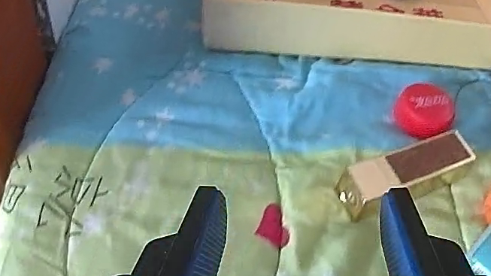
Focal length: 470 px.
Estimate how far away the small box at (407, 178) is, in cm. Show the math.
Actual span ≈ 2.1 cm
Edge pixels: (396, 150), (415, 196)
Span in pixels = √((415 − 396)² + (196 − 150)²) = 50 px
Distance from the camera = focal length × actual span ÷ span in pixels = 470 × 2.1 ÷ 50 = 19.7 cm
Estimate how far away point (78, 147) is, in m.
0.184
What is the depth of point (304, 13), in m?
0.228
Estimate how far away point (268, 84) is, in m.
0.230
